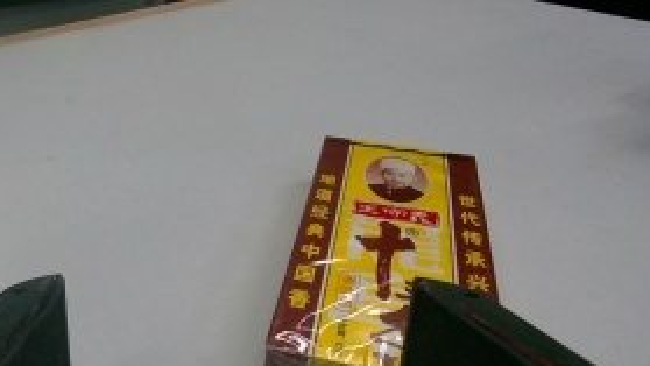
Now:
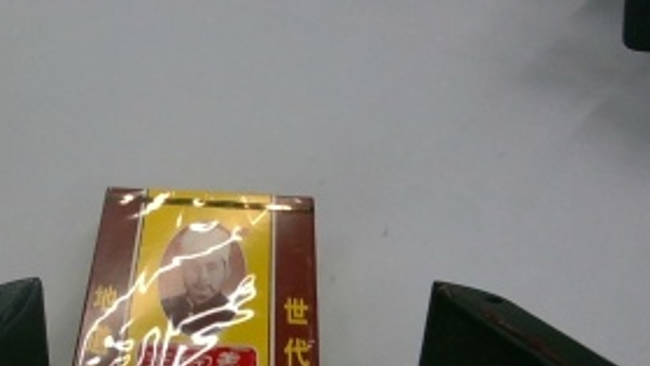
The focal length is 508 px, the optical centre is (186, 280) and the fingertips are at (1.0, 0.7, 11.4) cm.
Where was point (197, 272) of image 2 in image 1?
[392, 176]
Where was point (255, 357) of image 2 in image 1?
[438, 216]
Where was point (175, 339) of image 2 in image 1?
[380, 202]
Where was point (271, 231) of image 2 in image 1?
[444, 165]
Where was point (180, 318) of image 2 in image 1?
[382, 193]
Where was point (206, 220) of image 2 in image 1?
[396, 156]
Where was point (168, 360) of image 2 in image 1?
[375, 209]
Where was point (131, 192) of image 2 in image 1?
[342, 139]
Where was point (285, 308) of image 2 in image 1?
[459, 199]
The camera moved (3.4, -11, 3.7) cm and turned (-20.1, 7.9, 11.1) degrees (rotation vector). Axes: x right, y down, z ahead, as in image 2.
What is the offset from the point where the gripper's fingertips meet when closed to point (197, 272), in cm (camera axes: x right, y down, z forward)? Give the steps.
Same point in image 1: (392, 176)
Lens distortion: small
With the camera's turn undone = (392, 176) rotated by (20.1, -7.9, -11.1) degrees = (295, -60)
Disparity in y = -60 - 272 = -332 px
Pixels from centre = -60 - 280 = -340 px
Depth = (focal length · move down - pixels from centre · move ahead) / disparity = (508 · (-11) - (-340) · 3.7) / (-332) = (-5588 - (-1258)) / (-332) = -4330 / (-332) = 13.0 cm
Right of the camera = (x - centre x) · depth / focal length = (197 - 186) · 13.0 / 508 = 0.3 cm
Down from the camera = (y - centre y) · depth / focal length = (272 - 280) · 13.0 / 508 = -0.2 cm
Offset = (right, down, depth) - fingertips = (0.3, -0.2, 13.0) - (1.0, 0.7, 11.4) = (-0.7, -0.9, 1.6) cm
Would the fingertips close on that exact spot? no
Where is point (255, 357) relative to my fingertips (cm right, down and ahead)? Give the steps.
Same point in image 1: (438, 216)
Lens distortion: small
With the camera's turn undone = (438, 216) rotated by (20.1, -7.9, -11.1) degrees = (346, -18)
Disparity in y = -18 - 357 = -375 px
Pixels from centre = -18 - 280 = -298 px
Depth = (focal length · move down - pixels from centre · move ahead) / disparity = (508 · (-11) - (-298) · 3.7) / (-375) = (-5588 - (-1102.6)) / (-375) = -4485.4 / (-375) = 12.0 cm
Right of the camera = (x - centre x) · depth / focal length = (255 - 186) · 12.0 / 508 = 1.6 cm
Down from the camera = (y - centre y) · depth / focal length = (357 - 280) · 12.0 / 508 = 1.8 cm
Offset = (right, down, depth) - fingertips = (1.6, 1.8, 12.0) - (1.0, 0.7, 11.4) = (0.6, 1.1, 0.6) cm
Would the fingertips close on that exact spot? maybe
